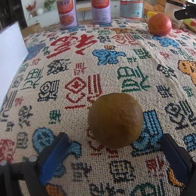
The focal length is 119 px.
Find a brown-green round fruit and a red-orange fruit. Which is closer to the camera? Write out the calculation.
Brown-green round fruit: at (115, 120), depth ≈ 8.2 cm
Red-orange fruit: at (160, 24), depth ≈ 23.7 cm
Compare the depths: 8.2 < 23.7
Answer: brown-green round fruit
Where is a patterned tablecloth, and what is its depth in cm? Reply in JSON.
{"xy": [133, 66], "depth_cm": 18.5}
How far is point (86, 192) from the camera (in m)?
0.081
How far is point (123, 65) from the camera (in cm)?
18.7
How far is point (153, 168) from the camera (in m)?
0.095
